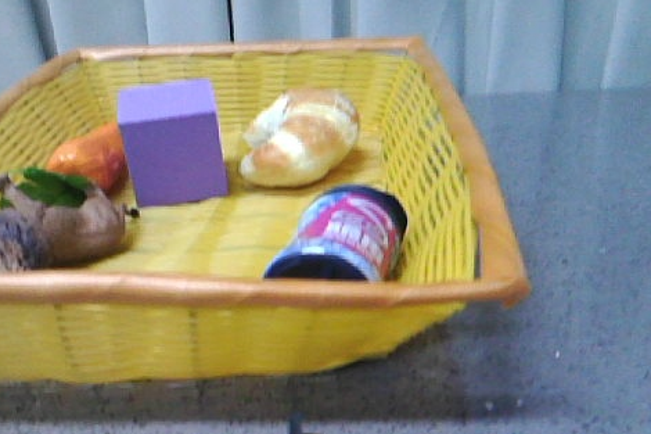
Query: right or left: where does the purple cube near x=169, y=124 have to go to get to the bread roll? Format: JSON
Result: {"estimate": "right"}
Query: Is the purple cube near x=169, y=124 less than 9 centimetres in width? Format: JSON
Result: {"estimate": true}
